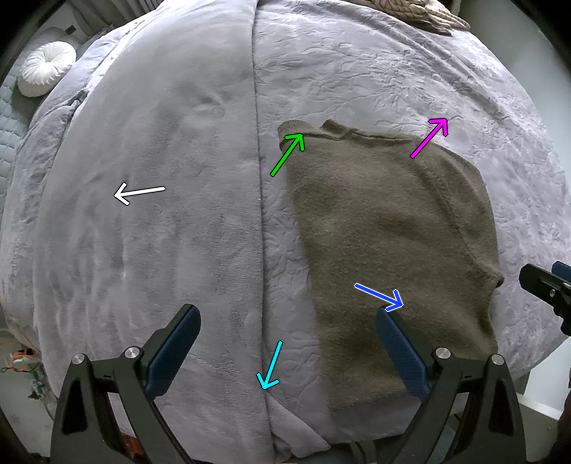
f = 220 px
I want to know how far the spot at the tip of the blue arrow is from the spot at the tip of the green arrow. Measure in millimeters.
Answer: 186
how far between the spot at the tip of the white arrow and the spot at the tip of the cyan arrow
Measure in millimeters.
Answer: 292
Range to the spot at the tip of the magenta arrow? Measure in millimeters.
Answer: 231
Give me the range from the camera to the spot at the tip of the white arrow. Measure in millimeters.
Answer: 223
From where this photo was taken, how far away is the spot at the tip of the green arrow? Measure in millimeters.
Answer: 208
